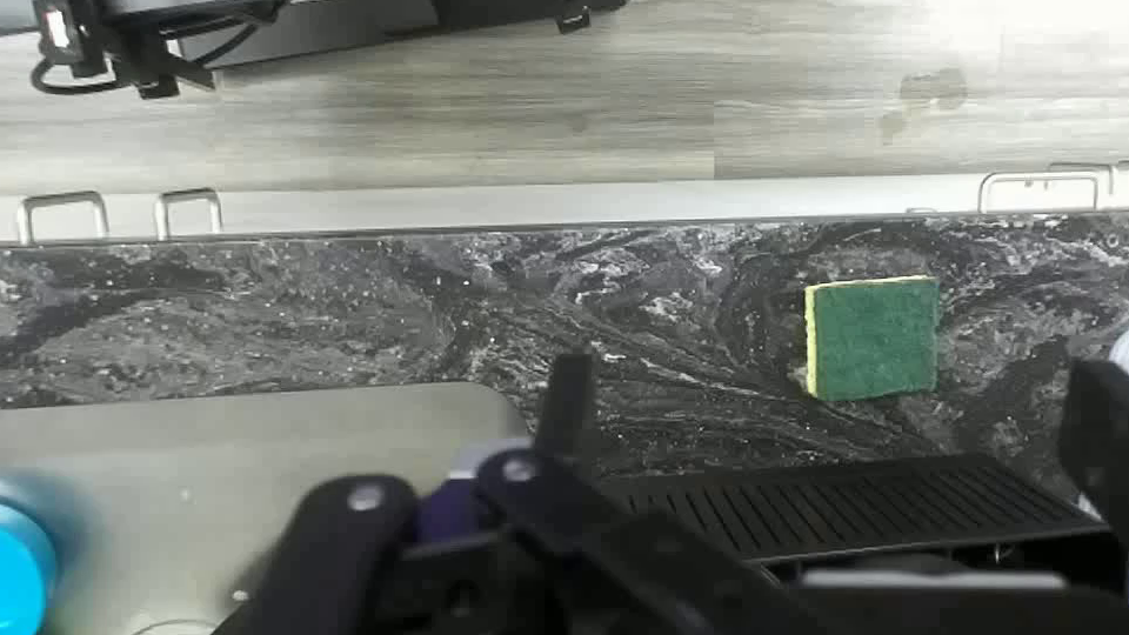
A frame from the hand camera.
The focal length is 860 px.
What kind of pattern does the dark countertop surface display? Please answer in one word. Marbled
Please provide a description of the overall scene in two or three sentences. The photo looks down on a dark stone-look countertop, with part of a sink basin at the lower left and a green and yellow sponge resting on the right. Dark gripper parts occupy the lower foreground, near a black slotted surface. Beyond the counter's edge are metal handles, a wood-look floor and some black equipment with cables.
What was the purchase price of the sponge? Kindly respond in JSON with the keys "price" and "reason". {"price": null, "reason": "The purchase price cannot be determined from the photo."}
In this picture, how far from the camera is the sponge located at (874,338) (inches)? 21.1 inches.
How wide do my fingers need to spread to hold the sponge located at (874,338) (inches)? 3.4 inches.
